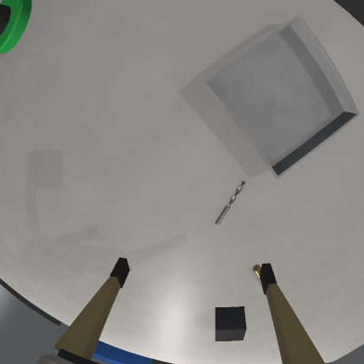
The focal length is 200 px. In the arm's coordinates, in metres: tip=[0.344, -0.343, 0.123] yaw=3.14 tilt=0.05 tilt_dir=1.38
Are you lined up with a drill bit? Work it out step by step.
Drill bit: pixel (229, 205)
Spot straight below the gripper: (199, 211)
Error right in the picture ≈ 0.031 m
Error up in the picture ≈ 0.010 m
Picture right, in the arm's axes = (cos(yaw), sin(yaw)) = (cos(3.14), sin(3.14)) = (-1.000, 0.002)
Picture up, in the arm's axes = (-sin(yaw), cos(yaw)) = (-0.002, -1.000)
Move = error right × picture right + error up × picture up = 0.031 × (-1.000, 0.002) + 0.010 × (-0.002, -1.000) = (-0.031, -0.010) m
Target = tip + move = (0.344, -0.343) + (-0.031, -0.010) = (0.313, -0.353) m
Distance to move = √((-0.031)² + (-0.010)²) = 0.033 m
Lined up (within 0.02 m)? 0.033 ≥ 0.02, so no
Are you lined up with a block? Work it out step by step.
Block: pixel (230, 324)
Spot straight below the gripper: (199, 211)
Error right in the picture ≈ 0.048 m
Error up in the picture ≈ -0.194 m
Picture right, in the arm's axes = (cos(yaw), sin(yaw)) = (cos(3.14), sin(3.14)) = (-1.000, 0.002)
Picture up, in the arm's axes = (-sin(yaw), cos(yaw)) = (-0.002, -1.000)
Move = error right × picture right + error up × picture up = 0.048 × (-1.000, 0.002) + (-0.194) × (-0.002, -1.000) = (-0.048, 0.194) m
Target = tip + move = (0.344, -0.343) + (-0.048, 0.194) = (0.296, -0.149) m
Distance to move = √((-0.048)² + 0.194²) = 0.200 m
Lined up (within 0.02 m)? 0.200 ≥ 0.02, so no
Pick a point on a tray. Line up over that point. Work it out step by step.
Tray: pixel (284, 95)
Spot straight below the gripper: (199, 211)
Error right in the picture ≈ 0.076 m
Error up in the picture ≈ 0.121 m
Picture right, in the arm's axes = (cos(yaw), sin(yaw)) = (cos(3.14), sin(3.14)) = (-1.000, 0.002)
Picture up, in the arm's axes = (-sin(yaw), cos(yaw)) = (-0.002, -1.000)
Move = error right × picture right + error up × picture up = 0.076 × (-1.000, 0.002) + 0.121 × (-0.002, -1.000) = (-0.076, -0.121) m
Target = tip + move = (0.344, -0.343) + (-0.076, -0.121) = (0.268, -0.464) m
Distance to move = √((-0.076)² + (-0.121)²) = 0.143 m
Lined up already (within 0.02 m)? 0.143 ≥ 0.02, so no
